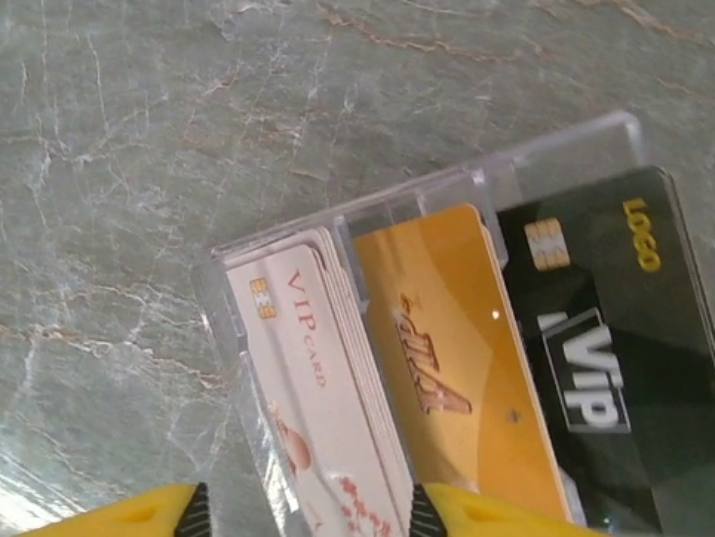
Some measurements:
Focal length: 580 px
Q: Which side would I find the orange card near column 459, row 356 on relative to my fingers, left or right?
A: right
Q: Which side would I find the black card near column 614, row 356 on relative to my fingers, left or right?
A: right
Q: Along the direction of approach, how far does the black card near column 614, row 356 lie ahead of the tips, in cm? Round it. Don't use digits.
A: four centimetres
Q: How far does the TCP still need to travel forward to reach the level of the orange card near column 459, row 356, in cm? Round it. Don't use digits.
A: five centimetres
